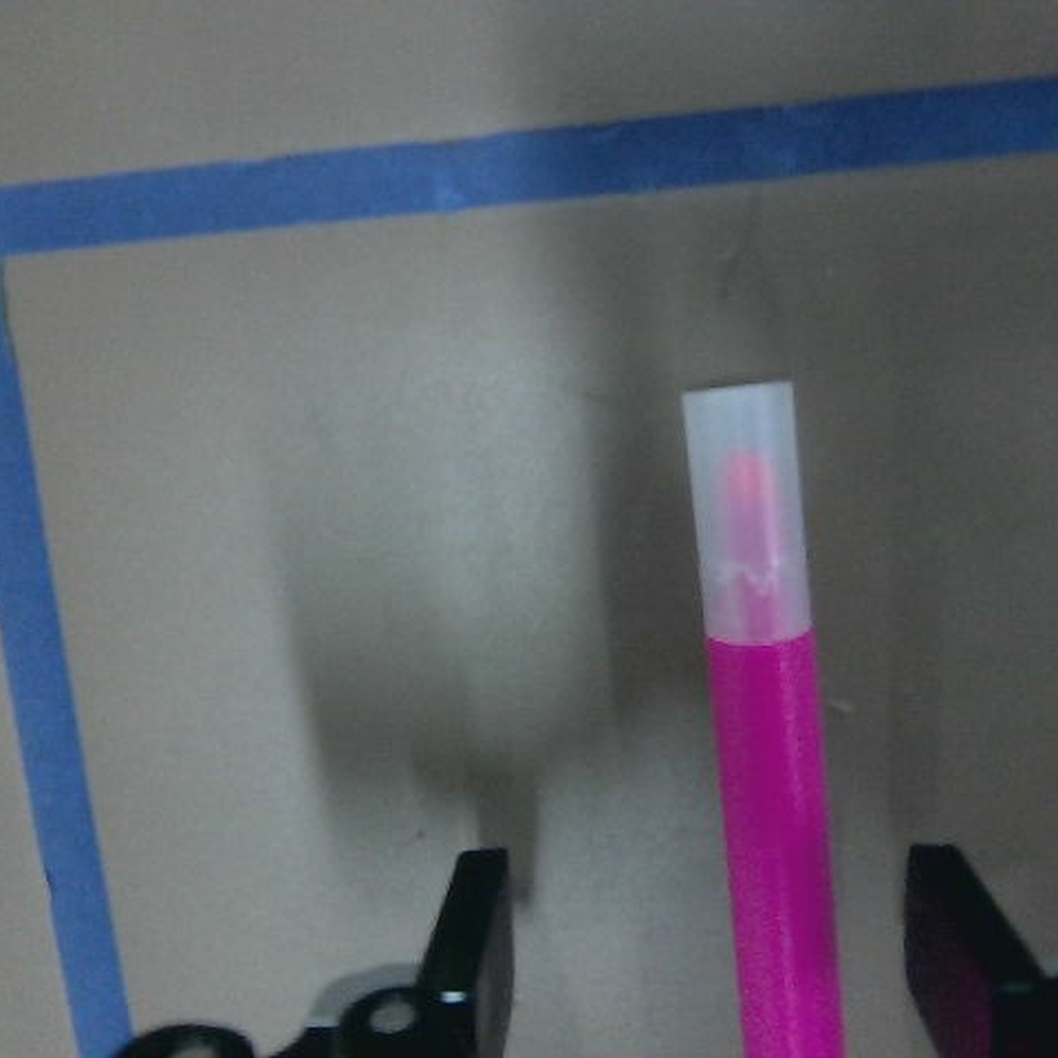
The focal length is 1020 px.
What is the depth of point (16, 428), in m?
0.15
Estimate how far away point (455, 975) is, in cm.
11.9
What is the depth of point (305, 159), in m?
0.14
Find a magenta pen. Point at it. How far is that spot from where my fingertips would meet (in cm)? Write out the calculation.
Where the fingertips would meet: at (706, 898), depth ≈ 16.0 cm
Magenta pen: at (741, 439), depth ≈ 14.4 cm
Ahead = object depth − fingertip depth = 14.4 − 16.0 = -1.6 cm
Right of the fingertips ≈ 0.4 cm
Down from the fingertips ≈ -7.1 cm
Straight-line distance = √(ahead² + right² + down²) = √((-1.6)² + 0.4² + (-7.1)²) = 7.3 cm
